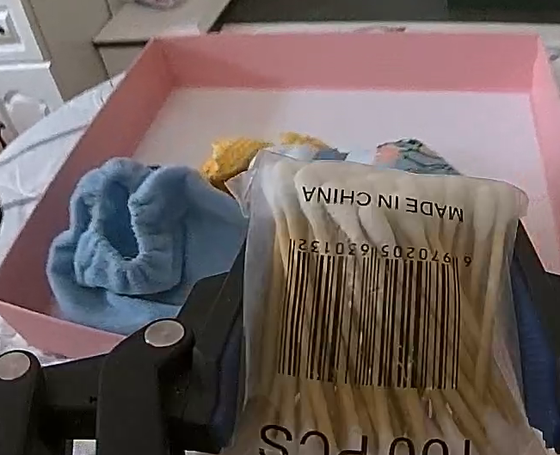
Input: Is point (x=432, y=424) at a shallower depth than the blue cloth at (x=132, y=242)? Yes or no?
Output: Yes.
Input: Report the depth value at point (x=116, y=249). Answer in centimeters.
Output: Roughly 24.2 cm.
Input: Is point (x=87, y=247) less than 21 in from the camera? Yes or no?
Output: Yes.
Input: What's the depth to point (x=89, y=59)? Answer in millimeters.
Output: Roughly 1197 mm.
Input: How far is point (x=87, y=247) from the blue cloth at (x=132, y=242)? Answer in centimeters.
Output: Roughly 2.3 cm.
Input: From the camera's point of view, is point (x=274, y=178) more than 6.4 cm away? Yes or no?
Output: Yes.
